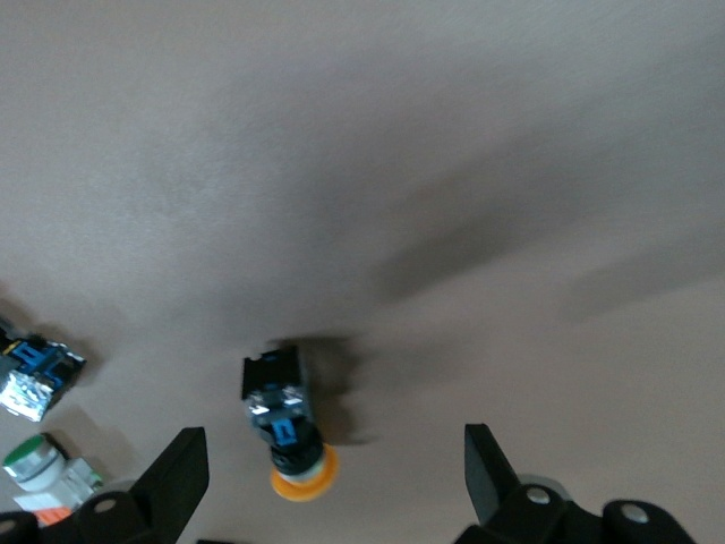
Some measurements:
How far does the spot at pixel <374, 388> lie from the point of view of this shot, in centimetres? 23.9
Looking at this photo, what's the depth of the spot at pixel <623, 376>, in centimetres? 20.9
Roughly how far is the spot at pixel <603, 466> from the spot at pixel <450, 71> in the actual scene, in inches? 8.6
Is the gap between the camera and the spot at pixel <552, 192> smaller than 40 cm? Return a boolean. true
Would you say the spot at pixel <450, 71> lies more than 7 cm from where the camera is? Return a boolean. true
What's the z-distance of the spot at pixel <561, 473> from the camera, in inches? 9.6
